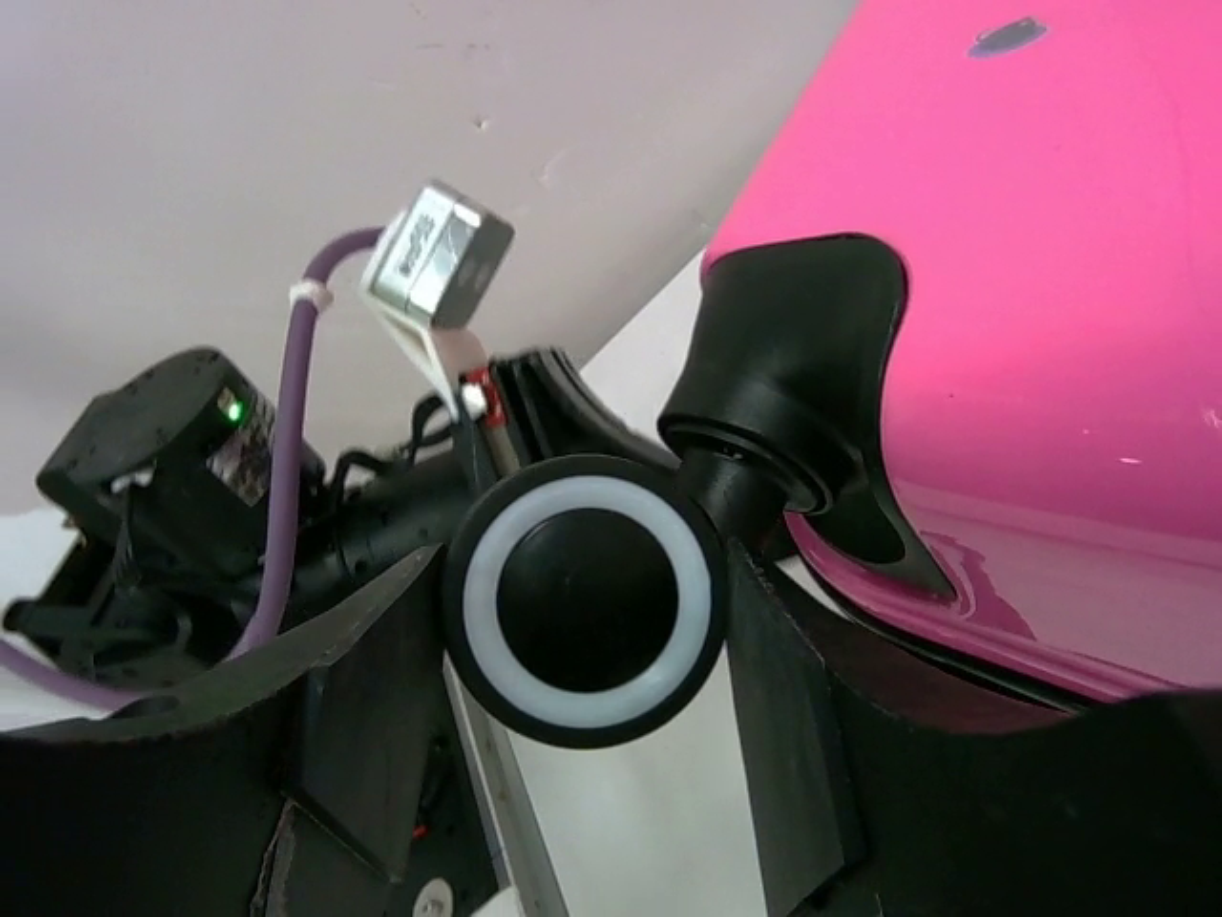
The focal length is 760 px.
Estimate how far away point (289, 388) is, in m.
0.25
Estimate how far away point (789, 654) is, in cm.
9.2
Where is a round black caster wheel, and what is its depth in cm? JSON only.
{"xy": [583, 568], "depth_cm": 13.5}
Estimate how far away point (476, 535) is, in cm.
13.4
